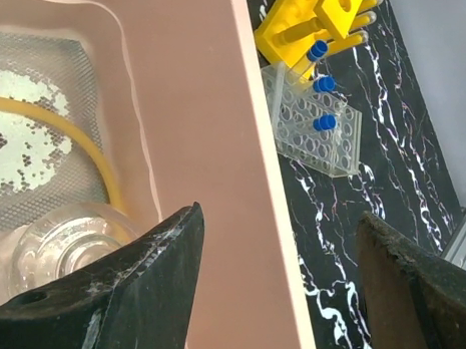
- Suppose the yellow tube located at (35, 111) gets flicked horizontally so it leaves the picture as soon as possible. Does it go right or left?
(A) left
(B) right
- A
- If you covered the right half of this photo with your hand, would most of the yellow tube located at (35, 111) still be visible?
(A) yes
(B) no
- A
